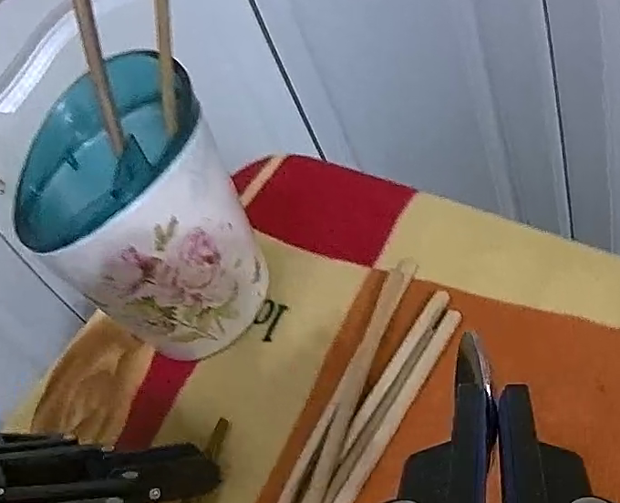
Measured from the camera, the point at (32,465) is 22.6 cm away.
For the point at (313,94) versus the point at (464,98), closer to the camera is the point at (464,98).
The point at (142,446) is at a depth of 30.0 cm.
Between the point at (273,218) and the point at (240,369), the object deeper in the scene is the point at (273,218).
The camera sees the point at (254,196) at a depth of 41.0 cm.
